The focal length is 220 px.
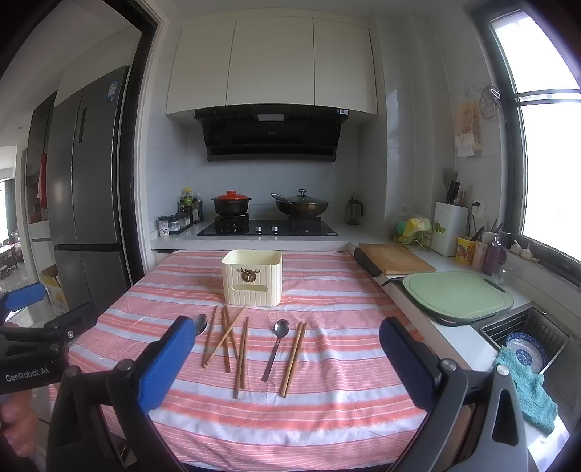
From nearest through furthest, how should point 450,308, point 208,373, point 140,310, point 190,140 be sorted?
point 208,373
point 450,308
point 140,310
point 190,140

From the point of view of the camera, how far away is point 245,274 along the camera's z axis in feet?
1.86

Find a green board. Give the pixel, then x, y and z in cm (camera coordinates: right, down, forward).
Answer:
[458, 294], at (48.7, 12.4, 48.7)

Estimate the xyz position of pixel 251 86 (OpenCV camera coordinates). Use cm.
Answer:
(-19.1, -90.0, 97.3)

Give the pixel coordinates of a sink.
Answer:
[487,332]

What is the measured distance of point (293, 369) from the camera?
0.38 meters

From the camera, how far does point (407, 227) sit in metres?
0.94

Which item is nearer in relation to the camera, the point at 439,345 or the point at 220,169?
the point at 439,345

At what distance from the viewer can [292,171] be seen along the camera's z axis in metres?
1.49

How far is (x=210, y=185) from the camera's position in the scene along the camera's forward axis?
1488 mm

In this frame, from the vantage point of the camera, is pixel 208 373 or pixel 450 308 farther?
pixel 450 308

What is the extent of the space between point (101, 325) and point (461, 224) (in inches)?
54.89

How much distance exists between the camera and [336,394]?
313 millimetres

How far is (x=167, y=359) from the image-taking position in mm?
81

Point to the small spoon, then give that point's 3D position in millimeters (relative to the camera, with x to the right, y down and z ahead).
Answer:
(276, 349), at (-21, 206, 436)

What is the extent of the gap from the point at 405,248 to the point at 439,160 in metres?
0.51

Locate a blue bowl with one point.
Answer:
(525, 350)

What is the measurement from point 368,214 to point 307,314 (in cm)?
97.7

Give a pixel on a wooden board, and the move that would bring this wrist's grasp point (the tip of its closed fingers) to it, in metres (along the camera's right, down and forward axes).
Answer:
(396, 258), offset (0.408, -0.009, 0.632)

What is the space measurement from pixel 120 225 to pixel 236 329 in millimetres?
904

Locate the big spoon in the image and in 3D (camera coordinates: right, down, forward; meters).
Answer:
[200,323], at (-0.201, 0.171, 0.478)

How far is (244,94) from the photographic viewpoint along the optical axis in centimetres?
98.5

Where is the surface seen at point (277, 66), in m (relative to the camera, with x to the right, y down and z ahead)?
(-0.049, -1.040, 0.937)
